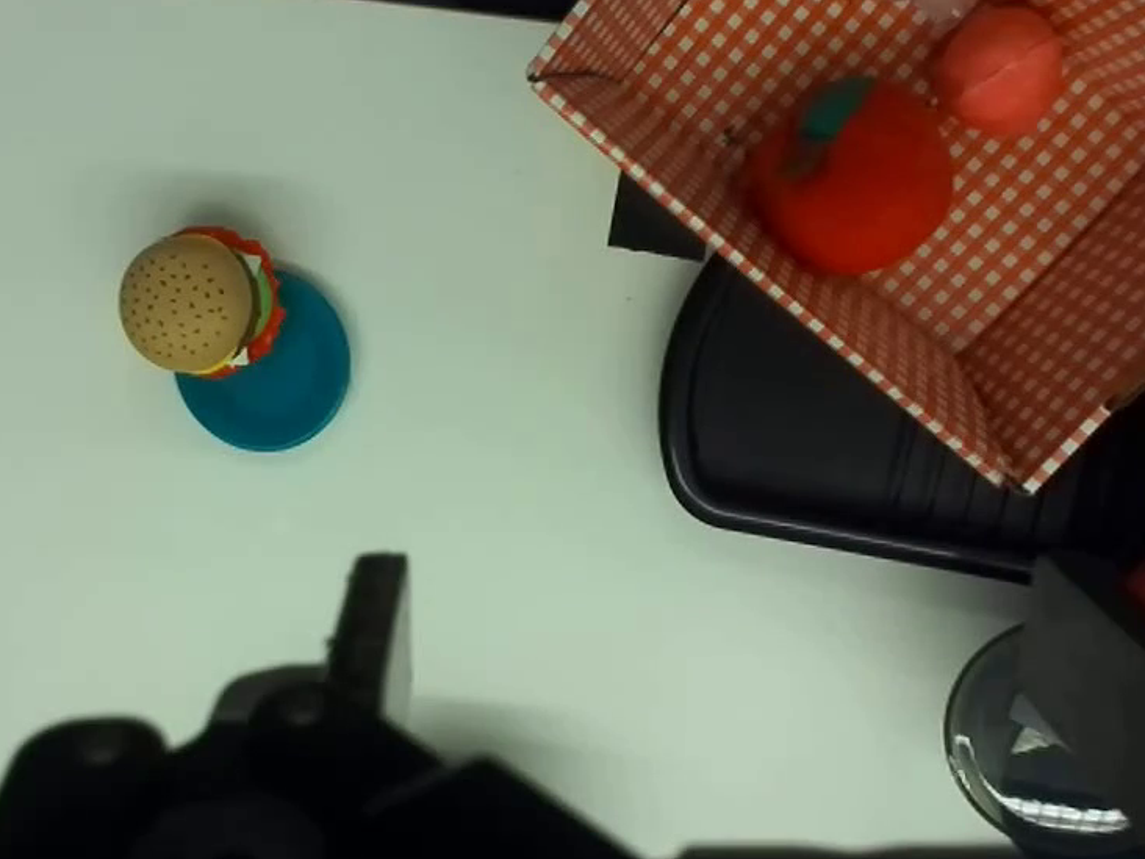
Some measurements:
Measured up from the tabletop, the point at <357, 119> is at 0mm.
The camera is 615mm above the tabletop.
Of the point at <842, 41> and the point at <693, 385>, the point at <842, 41> is higher.
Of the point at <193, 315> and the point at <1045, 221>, the point at <1045, 221> is lower.
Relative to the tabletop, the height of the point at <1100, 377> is 124mm.
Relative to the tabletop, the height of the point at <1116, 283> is 91mm.
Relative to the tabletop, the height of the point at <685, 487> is 28mm.
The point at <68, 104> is 0mm above the tabletop.
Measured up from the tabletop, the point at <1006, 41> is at 86mm.
